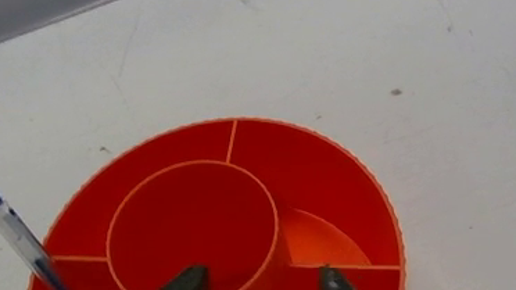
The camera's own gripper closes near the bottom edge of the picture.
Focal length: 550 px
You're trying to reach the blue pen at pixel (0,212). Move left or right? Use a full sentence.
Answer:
To bring the tool in line with the blue pen at pixel (0,212), nudge it left.
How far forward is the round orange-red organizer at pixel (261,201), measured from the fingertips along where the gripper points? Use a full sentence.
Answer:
The forward offset of the round orange-red organizer at pixel (261,201) from the gripper's fingertips along the gripper's pointing direction is 5.4 centimetres.
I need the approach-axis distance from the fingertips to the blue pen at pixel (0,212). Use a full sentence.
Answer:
The forward offset of the blue pen at pixel (0,212) from the gripper's fingertips along the gripper's pointing direction is 5.2 centimetres.
